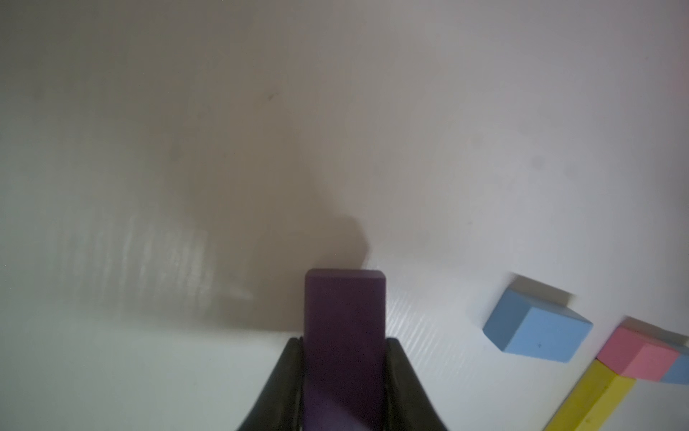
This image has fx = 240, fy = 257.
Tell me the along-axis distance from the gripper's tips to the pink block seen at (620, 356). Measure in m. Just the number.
0.047

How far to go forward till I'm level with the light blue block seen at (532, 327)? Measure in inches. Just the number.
0.9

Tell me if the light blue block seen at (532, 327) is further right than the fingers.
Yep.

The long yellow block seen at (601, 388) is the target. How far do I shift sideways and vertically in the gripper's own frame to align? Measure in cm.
right by 18.9 / down by 9.7

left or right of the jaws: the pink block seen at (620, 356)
right

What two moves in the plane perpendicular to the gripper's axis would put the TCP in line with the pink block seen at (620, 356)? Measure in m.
right by 0.198 / down by 0.074

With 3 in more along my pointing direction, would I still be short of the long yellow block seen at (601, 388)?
Nope.

